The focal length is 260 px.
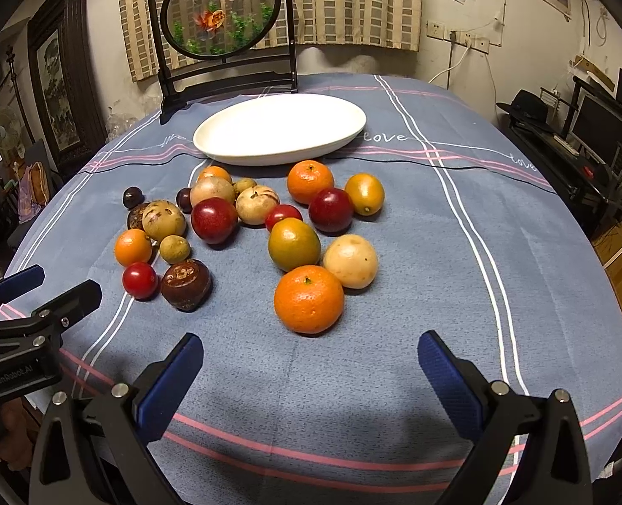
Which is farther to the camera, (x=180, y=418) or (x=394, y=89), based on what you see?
(x=394, y=89)

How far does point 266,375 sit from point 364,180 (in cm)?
17.6

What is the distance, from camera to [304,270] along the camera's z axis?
0.527 ft

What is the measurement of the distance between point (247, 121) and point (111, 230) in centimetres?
28.6

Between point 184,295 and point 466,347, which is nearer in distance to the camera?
point 466,347

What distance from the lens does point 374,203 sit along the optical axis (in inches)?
8.58

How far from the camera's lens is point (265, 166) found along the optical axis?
1.005 ft

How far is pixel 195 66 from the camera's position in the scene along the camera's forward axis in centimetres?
97.2

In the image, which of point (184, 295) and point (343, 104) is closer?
point (184, 295)

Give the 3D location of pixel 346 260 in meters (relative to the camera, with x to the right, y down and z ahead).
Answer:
(0.023, 0.005, 0.167)

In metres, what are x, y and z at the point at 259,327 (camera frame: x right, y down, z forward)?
(-0.034, 0.050, 0.166)

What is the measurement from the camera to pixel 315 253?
0.18 m

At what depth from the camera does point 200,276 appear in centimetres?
17.9

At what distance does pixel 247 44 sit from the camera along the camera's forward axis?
45.4 cm

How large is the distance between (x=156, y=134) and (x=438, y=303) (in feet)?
1.95

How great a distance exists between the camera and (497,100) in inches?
36.01

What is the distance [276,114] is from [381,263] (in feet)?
1.15

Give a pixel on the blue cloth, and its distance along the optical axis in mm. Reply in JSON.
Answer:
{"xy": [420, 247], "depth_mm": 208}
